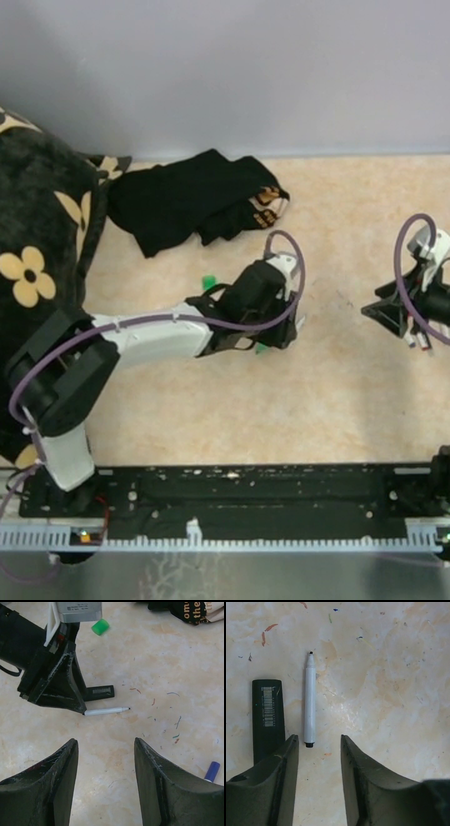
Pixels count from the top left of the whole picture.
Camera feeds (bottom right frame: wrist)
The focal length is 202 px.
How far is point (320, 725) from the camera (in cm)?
19.2
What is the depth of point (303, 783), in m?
0.19
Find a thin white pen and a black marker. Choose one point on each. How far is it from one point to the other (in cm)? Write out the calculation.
Thin white pen: at (309, 700), depth: about 17.9 cm
Black marker: at (267, 711), depth: about 16.4 cm
Offset in the image plane: about 3.5 cm
Depth offset = 17.9 - 16.4 = 1.5 cm
Straight-line distance = sqrt(offset in the image plane^2 + depth offset^2) = sqrt(3.5^2 + 1.5^2) = 3.8 cm
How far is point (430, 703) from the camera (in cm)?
22.4
